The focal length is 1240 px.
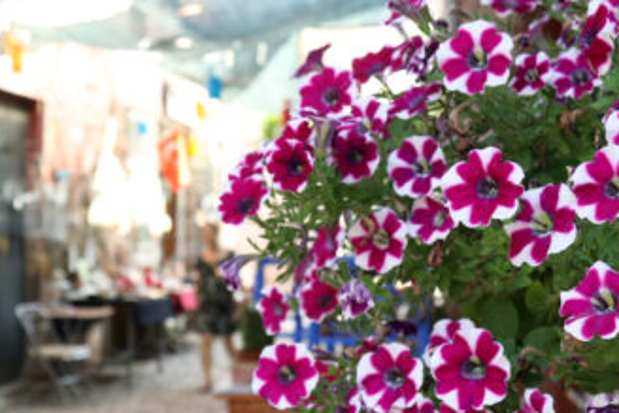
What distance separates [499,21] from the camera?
1537 mm

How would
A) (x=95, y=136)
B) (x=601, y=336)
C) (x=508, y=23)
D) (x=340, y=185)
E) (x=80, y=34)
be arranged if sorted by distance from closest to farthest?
(x=601, y=336), (x=340, y=185), (x=508, y=23), (x=80, y=34), (x=95, y=136)

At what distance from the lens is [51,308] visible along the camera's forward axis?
10.7 metres

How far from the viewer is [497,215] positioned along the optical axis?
3.50ft

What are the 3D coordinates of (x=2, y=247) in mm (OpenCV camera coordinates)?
(-2681, 363, 10678)

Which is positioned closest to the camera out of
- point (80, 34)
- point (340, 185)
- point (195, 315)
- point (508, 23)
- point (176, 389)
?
point (340, 185)

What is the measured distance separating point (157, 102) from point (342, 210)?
48.9 ft

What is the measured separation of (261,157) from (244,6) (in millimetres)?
8027

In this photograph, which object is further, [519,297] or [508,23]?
[508,23]

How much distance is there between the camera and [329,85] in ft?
4.60

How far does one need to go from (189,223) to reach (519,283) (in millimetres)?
17120

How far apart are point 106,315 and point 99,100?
2910 mm

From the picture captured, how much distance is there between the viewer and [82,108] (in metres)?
12.5

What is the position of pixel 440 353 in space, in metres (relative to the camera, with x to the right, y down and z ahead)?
(0.12, 0.13, 1.10)

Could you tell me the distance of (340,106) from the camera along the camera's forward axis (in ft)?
4.45

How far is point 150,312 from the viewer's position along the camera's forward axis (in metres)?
12.0

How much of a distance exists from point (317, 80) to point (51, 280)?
10.6 m

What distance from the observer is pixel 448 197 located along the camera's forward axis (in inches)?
42.7

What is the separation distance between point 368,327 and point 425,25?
1.11ft

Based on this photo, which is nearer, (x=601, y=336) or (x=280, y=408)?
(x=601, y=336)

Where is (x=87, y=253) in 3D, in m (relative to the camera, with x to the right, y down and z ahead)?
(-2.29, 0.49, 12.65)

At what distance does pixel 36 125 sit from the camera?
11.3 metres

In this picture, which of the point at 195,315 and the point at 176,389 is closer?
the point at 176,389
